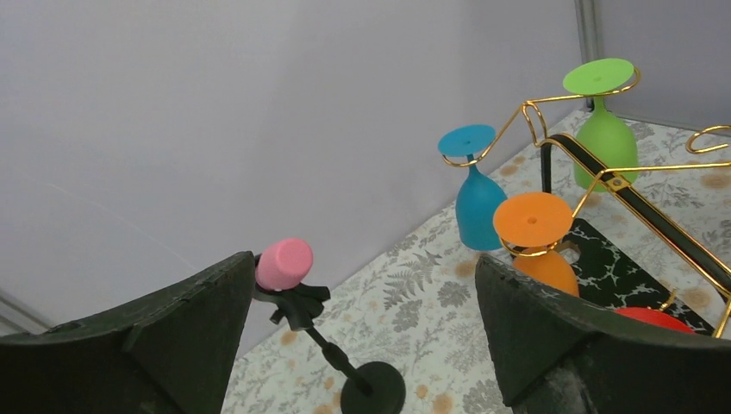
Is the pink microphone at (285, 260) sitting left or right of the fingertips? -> left
